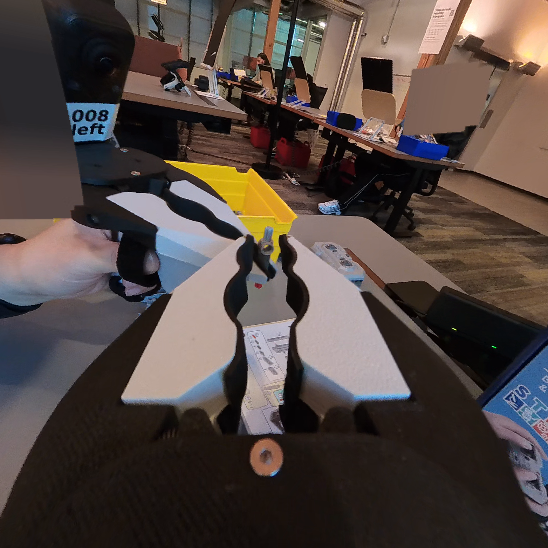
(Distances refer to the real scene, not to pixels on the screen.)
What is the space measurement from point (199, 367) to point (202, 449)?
0.021 meters

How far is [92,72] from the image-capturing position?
15.5cm

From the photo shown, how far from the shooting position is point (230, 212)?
187mm

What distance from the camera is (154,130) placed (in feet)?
5.968

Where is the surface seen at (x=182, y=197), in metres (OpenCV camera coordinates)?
(-0.061, -0.051, 0.183)

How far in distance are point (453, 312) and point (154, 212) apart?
41.1cm

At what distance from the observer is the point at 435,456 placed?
56 millimetres

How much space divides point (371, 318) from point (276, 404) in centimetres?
20.6

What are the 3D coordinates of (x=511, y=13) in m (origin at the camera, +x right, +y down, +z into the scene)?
(4.037, -4.450, 4.651)

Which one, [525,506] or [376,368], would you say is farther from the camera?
[376,368]

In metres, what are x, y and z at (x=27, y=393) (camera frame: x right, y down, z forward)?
(-0.205, 0.098, 0.237)

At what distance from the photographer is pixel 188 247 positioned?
15.2 centimetres

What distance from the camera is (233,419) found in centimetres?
25.3

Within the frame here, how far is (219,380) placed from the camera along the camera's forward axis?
0.070 meters

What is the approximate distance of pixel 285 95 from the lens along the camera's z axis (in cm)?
425.6

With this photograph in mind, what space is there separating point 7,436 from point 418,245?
278.0 cm

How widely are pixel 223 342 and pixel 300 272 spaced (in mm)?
40

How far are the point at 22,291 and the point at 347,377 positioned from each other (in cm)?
24.8

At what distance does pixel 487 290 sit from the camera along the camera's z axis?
2.095 metres
